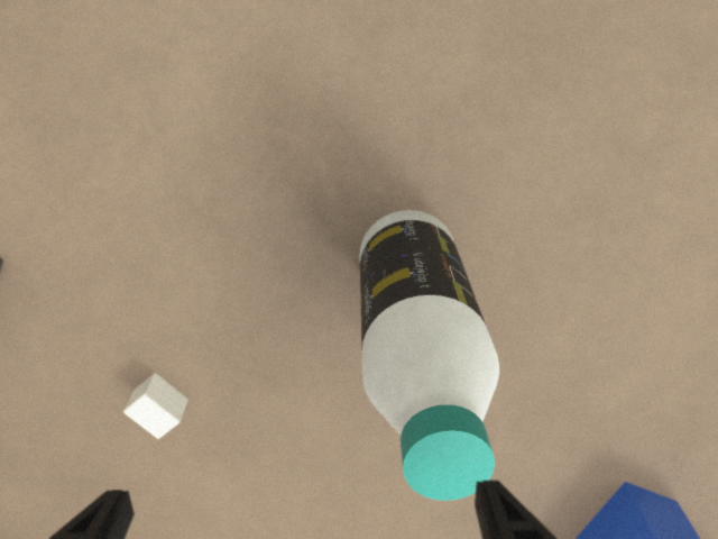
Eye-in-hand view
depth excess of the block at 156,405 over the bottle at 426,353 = 14 centimeters
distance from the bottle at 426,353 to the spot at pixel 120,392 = 25 centimeters
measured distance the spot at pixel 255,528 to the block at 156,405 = 14 centimeters
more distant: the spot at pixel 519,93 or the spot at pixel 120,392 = the spot at pixel 120,392
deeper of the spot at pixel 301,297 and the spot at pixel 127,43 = the spot at pixel 301,297
